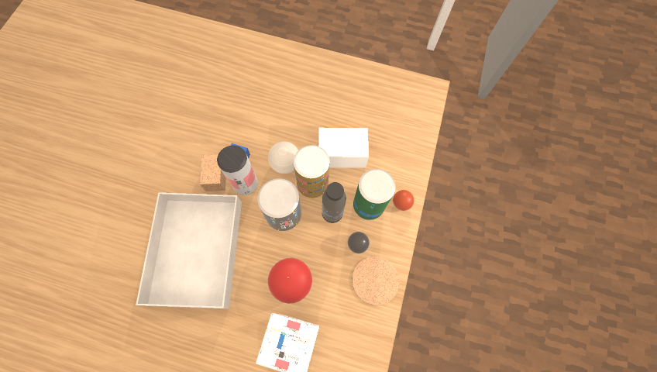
Depth-wise, which is further back, the box at pixel (345, 146) or the surface at (511, 114)?
Answer: the surface at (511, 114)
Tell me the distance from the viewpoint to the can at pixel (237, 170). Answer in inches. Spell it out.
Answer: twenty-six inches
Does the camera see the surface at (349, 82) at a greater distance than the surface at (271, 152)? Yes or no?
Answer: yes
